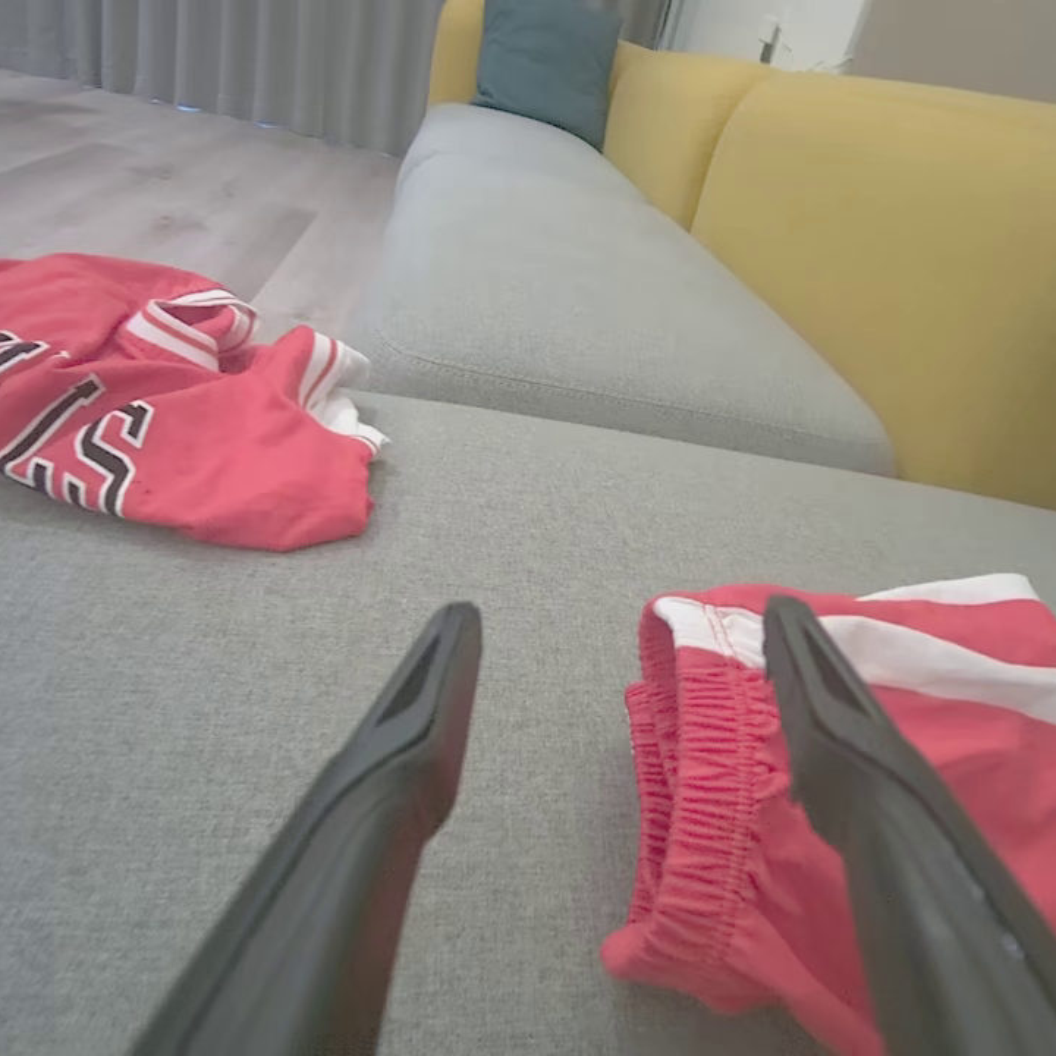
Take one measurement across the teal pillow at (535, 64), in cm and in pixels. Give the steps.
Physical size ≈ 44.1 cm
Edges: (480, 56), (609, 76)
Size in the image = sqrt((609 - 480)^2 + (76 - 56)^2) = 131 px
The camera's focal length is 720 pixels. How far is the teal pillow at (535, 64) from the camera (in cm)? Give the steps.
Distance = focal length * physical size / size in the image = 720 * 44.1 / 131 = 242.4 cm
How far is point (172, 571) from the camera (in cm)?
25.7
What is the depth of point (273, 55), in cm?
301.1
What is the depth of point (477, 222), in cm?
91.2
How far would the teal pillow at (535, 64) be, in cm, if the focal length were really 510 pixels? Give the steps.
Distance = focal length * physical size / size in the image = 510 * 44.1 / 131 = 171.7 cm
